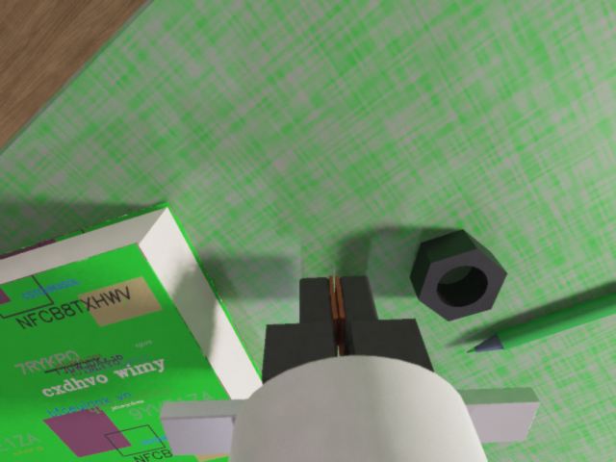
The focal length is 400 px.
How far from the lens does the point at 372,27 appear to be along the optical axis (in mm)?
137

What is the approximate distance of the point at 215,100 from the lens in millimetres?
148

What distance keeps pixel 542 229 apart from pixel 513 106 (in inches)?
2.24

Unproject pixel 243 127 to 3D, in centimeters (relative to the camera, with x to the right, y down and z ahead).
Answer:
(-2.4, -3.9, 15.3)

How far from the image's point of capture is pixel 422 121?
15.2cm

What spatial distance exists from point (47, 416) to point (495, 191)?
0.700 feet

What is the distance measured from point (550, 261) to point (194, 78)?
167 mm

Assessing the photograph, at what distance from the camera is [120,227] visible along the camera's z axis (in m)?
0.164

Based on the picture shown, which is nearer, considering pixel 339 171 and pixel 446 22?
pixel 446 22

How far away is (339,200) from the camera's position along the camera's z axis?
0.167 metres

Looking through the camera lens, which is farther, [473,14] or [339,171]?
[339,171]

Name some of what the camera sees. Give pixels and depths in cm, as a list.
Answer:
- book [112,342]: 15.6 cm
- nut [463,291]: 17.9 cm
- pen [550,324]: 18.8 cm

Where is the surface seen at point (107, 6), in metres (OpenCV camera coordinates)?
(-0.415, -0.464, 0.834)

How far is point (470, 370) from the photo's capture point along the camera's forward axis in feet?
0.694

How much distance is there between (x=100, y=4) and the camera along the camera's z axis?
0.832 metres

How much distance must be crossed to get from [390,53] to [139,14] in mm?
86

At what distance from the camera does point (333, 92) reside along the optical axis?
14.7 centimetres

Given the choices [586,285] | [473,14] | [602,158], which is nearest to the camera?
[473,14]
